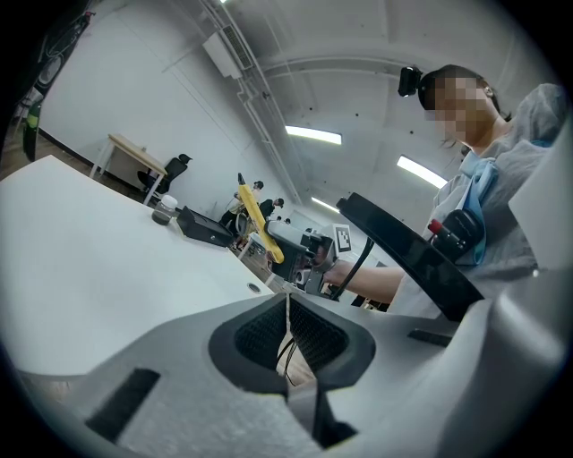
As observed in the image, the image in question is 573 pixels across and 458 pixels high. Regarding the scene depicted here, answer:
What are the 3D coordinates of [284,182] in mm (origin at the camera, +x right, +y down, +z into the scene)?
(-82, -1888, 5407)

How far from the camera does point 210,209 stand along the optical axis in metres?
3.366

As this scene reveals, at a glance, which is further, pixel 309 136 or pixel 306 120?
pixel 306 120

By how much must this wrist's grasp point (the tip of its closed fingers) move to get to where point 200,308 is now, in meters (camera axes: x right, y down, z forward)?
(-0.200, 0.128, 0.140)

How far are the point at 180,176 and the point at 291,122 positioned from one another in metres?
3.062

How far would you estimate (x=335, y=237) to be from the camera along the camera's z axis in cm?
24.8

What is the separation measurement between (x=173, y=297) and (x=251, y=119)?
13.381 feet

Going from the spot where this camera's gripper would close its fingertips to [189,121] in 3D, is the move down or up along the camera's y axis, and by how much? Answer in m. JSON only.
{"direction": "up", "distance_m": 2.156}

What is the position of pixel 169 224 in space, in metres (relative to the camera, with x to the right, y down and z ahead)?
(-0.482, -0.012, 0.461)

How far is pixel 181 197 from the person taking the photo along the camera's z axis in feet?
8.501

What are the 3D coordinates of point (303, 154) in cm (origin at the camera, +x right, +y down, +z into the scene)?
(56.4, -248.1, 422.3)

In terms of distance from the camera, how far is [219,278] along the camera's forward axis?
41.0 centimetres

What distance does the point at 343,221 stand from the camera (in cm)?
551.3

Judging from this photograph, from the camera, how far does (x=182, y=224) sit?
488mm

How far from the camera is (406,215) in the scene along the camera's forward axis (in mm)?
3379

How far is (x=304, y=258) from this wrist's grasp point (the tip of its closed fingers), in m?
0.141

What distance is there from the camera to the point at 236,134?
2884mm

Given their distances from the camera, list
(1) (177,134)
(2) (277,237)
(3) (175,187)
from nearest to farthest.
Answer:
1. (2) (277,237)
2. (1) (177,134)
3. (3) (175,187)

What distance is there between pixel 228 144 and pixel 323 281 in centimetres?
369.7

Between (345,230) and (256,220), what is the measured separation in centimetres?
18.3

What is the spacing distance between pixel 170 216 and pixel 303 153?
4606mm

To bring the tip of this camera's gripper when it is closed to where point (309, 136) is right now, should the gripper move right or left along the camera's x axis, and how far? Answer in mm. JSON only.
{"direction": "right", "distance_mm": 430}

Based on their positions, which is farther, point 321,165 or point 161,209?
point 321,165

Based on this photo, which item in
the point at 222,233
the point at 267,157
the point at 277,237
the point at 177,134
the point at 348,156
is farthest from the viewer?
the point at 267,157

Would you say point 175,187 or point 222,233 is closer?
point 222,233

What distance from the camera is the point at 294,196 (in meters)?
6.172

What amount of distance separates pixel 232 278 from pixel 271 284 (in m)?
2.361
